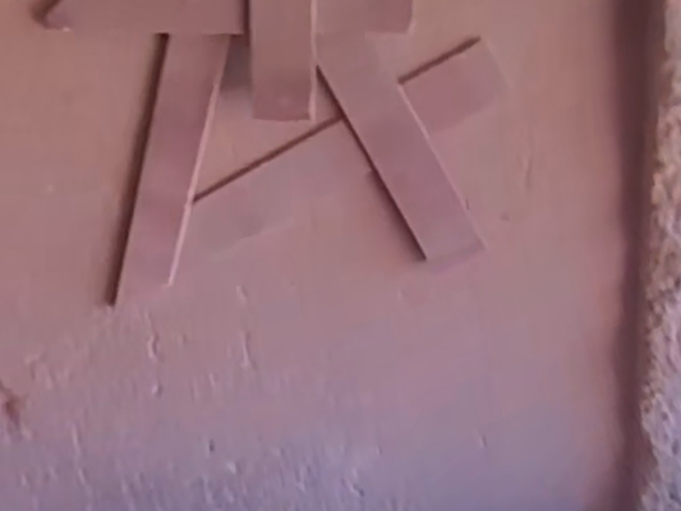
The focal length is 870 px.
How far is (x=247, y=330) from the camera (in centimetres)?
100.4

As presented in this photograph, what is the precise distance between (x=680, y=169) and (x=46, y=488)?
0.830m

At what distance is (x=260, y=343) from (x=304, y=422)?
0.118m

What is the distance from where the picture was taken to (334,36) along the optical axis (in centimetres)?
85.6

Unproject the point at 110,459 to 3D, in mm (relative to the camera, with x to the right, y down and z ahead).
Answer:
(-283, 251, 1074)

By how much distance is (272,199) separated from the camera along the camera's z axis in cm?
94.3

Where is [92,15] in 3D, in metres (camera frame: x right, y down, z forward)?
(-0.248, -0.240, 0.872)

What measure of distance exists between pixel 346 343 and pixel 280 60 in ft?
1.115

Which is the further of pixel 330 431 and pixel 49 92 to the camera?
pixel 330 431

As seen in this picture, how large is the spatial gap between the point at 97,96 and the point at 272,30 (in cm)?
20.5

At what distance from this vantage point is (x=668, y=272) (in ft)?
3.014

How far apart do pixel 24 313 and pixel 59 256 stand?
0.089 meters

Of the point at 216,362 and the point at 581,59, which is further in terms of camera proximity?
the point at 216,362

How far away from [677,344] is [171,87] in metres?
0.605

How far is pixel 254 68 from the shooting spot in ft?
2.777

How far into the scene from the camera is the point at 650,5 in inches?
32.44

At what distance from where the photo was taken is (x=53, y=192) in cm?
94.7

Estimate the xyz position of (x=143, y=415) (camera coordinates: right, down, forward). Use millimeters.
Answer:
(-237, 193, 1050)

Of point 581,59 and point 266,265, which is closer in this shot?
point 581,59

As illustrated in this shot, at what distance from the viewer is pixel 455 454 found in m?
1.052

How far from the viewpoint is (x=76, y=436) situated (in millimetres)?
1062
